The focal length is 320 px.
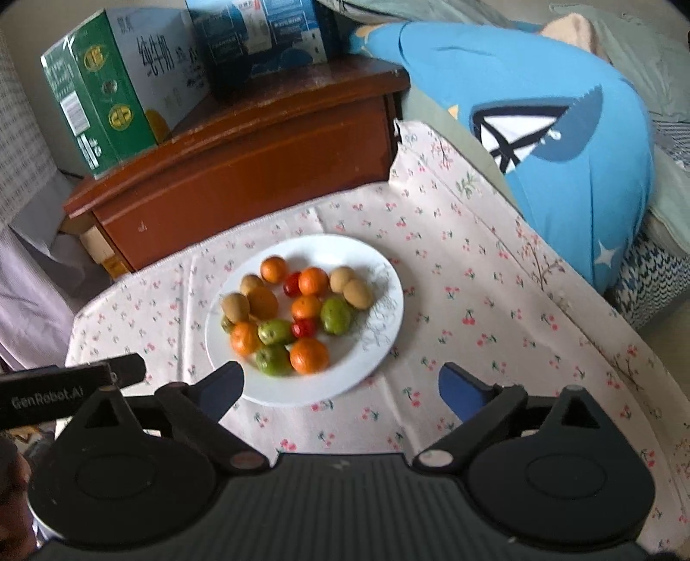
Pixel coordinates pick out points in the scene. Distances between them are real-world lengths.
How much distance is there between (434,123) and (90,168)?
425 millimetres

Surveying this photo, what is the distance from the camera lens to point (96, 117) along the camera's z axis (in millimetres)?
251

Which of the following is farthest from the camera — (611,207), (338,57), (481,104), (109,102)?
(338,57)

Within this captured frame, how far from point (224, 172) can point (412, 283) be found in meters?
0.268

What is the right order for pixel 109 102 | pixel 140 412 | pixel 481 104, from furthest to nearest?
pixel 109 102 → pixel 481 104 → pixel 140 412

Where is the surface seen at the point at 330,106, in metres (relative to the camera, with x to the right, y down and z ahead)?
(-0.013, -0.223, 0.345)

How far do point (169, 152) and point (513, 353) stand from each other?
0.418 meters

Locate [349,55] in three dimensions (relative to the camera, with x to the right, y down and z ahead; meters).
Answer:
(0.013, -0.398, 0.440)

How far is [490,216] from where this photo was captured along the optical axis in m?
0.269

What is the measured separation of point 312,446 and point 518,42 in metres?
0.345

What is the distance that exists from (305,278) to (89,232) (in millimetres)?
496

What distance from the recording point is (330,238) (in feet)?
1.202

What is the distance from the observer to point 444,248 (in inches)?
13.51

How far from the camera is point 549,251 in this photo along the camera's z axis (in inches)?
8.06

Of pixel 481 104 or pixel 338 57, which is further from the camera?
pixel 338 57

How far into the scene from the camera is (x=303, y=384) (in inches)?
10.33

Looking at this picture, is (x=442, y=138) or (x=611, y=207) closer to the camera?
(x=611, y=207)

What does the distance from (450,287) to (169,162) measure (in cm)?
34.9

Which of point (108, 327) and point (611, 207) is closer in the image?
point (611, 207)

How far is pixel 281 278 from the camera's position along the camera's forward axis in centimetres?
33.9

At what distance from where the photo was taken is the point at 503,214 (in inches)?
9.67

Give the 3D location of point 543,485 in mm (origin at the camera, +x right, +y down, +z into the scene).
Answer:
(37, 36, 42)

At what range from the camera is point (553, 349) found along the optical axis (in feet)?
0.762
